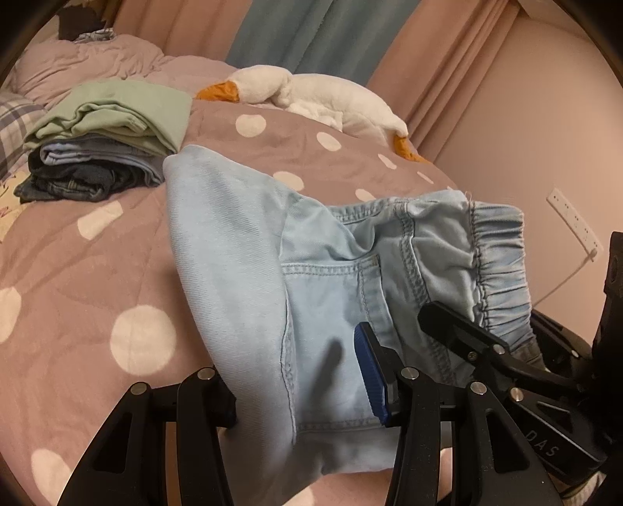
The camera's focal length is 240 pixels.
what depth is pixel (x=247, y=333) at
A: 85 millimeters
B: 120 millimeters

A

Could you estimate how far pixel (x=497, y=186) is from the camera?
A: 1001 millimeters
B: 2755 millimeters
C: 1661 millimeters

A

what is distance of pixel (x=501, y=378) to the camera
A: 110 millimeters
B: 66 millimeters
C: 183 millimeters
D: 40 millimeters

B

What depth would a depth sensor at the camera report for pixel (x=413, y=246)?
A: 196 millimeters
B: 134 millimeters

B

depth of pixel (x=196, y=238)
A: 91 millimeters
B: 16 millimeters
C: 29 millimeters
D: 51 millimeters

A

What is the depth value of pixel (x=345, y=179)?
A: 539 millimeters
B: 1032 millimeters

A

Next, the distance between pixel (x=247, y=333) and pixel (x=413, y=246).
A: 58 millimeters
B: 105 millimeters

B

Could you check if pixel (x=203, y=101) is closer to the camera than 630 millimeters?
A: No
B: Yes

B

